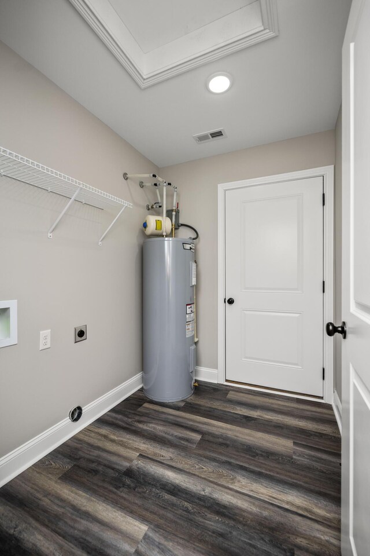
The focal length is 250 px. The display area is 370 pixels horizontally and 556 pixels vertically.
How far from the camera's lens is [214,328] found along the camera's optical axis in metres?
2.64

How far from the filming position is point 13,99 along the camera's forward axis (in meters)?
1.41

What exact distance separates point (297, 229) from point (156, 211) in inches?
58.6

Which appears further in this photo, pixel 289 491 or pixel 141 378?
pixel 141 378

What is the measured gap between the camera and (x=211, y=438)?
5.74ft

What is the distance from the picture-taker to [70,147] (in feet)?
5.84

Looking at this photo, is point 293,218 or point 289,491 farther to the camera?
point 293,218

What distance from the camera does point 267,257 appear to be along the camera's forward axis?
242cm

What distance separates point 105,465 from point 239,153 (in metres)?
2.77

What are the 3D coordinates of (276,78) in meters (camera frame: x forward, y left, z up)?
(1.63, -0.59, 1.29)

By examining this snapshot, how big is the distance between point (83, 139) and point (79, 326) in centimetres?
139

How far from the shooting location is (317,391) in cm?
226

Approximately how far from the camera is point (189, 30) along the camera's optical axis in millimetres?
1458

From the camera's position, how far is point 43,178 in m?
1.42

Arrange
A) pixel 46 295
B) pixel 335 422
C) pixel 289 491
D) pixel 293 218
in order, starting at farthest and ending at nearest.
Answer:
1. pixel 293 218
2. pixel 335 422
3. pixel 46 295
4. pixel 289 491

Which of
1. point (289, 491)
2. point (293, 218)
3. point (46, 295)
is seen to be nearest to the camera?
point (289, 491)

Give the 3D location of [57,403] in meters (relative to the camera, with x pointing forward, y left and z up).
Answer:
(1.67, 0.85, -0.84)

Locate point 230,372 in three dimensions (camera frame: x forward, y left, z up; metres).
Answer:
(2.60, -0.47, -0.97)

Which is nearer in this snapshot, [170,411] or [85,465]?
[85,465]

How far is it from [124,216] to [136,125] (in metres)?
0.76

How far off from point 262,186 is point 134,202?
1.25 meters

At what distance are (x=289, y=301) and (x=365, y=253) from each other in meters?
1.72

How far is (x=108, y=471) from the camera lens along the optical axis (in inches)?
56.9
